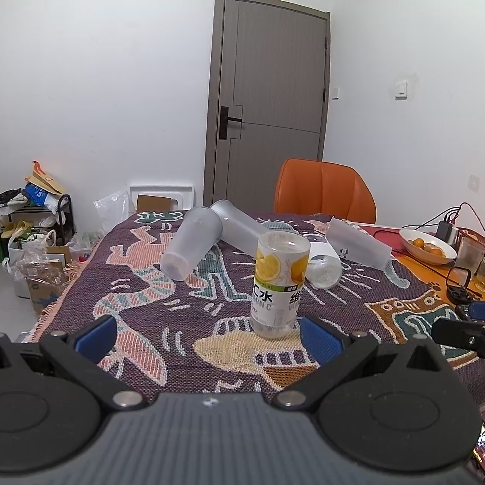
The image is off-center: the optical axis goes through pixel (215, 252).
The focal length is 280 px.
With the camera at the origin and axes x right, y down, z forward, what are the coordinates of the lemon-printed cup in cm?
(7.3, 0.3, 27.7)
